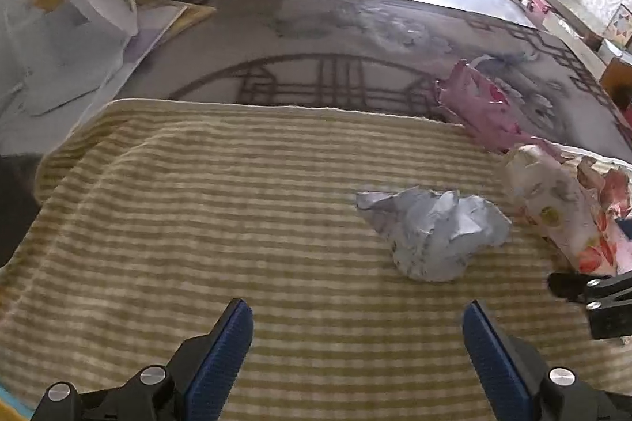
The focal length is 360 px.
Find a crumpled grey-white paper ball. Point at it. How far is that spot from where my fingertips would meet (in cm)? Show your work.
Where the fingertips would meet: at (356, 308), depth ≈ 13.1 cm
Crumpled grey-white paper ball: at (432, 231), depth ≈ 20.1 cm
Forward = object depth - fingertip depth = 20.1 - 13.1 = 7.0 cm
Right of the fingertips ≈ 4.3 cm
Down from the fingertips ≈ -2.6 cm
Total distance = √(forward² + right² + down²) = √(7.0² + 4.3² + (-2.6)²) = 8.6 cm
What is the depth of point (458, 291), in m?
0.227
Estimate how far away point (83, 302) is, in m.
0.178
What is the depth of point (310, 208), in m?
0.249
